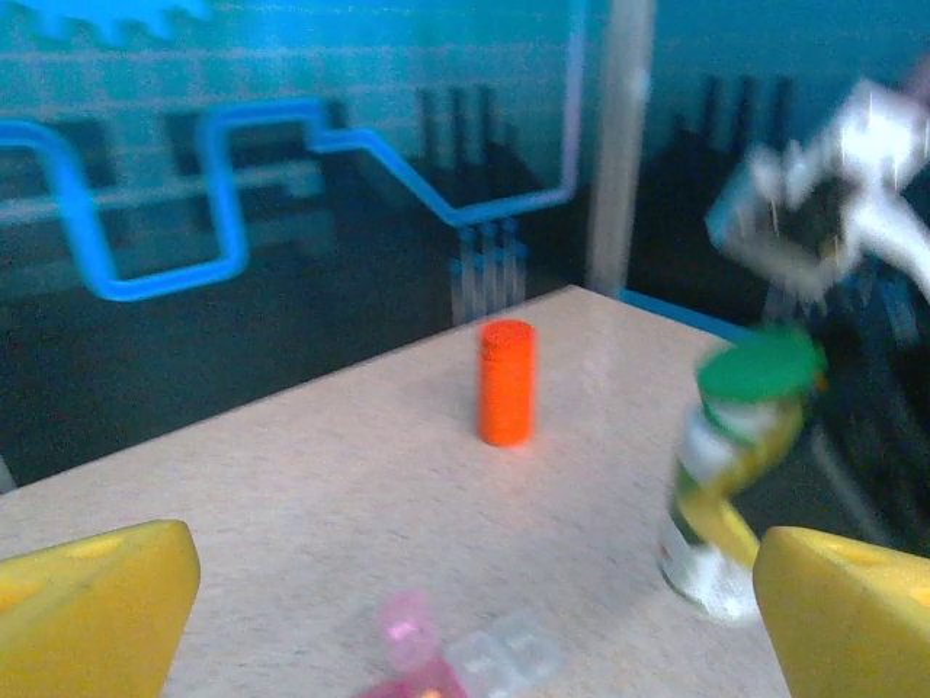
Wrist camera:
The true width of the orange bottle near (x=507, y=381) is 5.2cm.
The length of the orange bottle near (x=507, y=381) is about 11.9cm.
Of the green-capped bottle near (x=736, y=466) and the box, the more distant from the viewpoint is the box.
